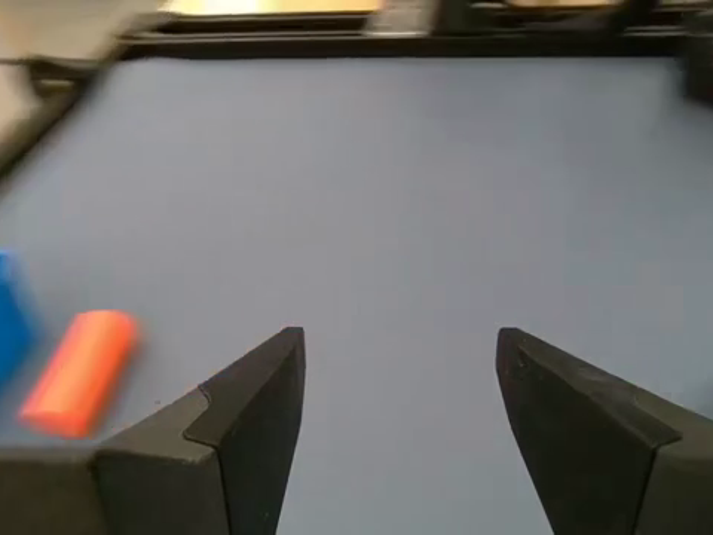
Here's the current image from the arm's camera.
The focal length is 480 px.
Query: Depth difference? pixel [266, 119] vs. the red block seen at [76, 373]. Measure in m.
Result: 0.195 metres behind.
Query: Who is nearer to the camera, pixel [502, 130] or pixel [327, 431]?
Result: pixel [327, 431]
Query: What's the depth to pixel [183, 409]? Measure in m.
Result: Somewhere near 0.069 metres.
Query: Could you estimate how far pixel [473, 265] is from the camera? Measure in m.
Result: Roughly 0.301 metres.
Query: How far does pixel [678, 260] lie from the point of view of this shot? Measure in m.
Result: About 0.289 metres.
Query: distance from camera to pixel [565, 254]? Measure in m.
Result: It's 0.300 metres away.
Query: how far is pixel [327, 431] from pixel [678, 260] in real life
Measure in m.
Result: Around 0.231 metres, point to point.
